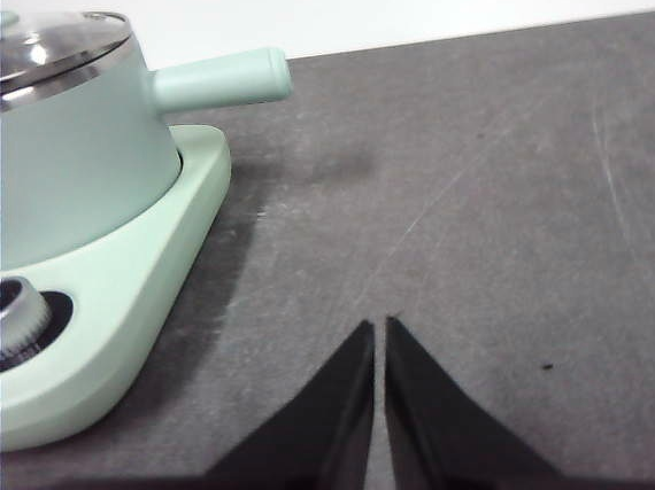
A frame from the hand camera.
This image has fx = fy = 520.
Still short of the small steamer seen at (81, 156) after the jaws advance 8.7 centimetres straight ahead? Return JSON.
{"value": true}
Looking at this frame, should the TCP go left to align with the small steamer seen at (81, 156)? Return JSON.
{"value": true}
